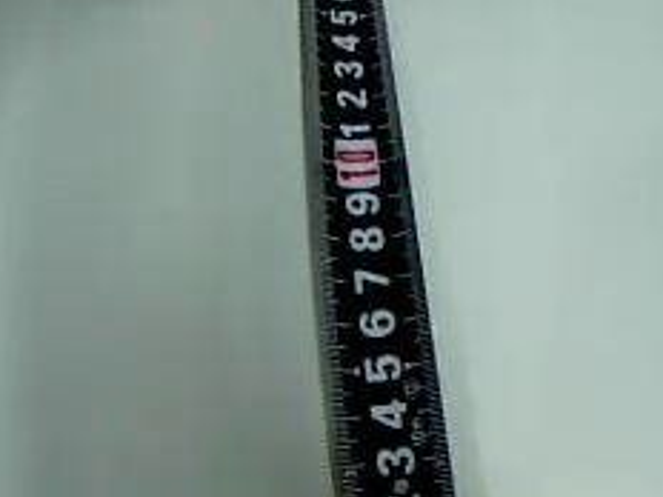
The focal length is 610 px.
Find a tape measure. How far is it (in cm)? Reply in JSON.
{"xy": [390, 447], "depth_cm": 11.6}
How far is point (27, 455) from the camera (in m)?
0.132
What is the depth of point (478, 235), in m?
0.150
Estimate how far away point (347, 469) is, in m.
0.113
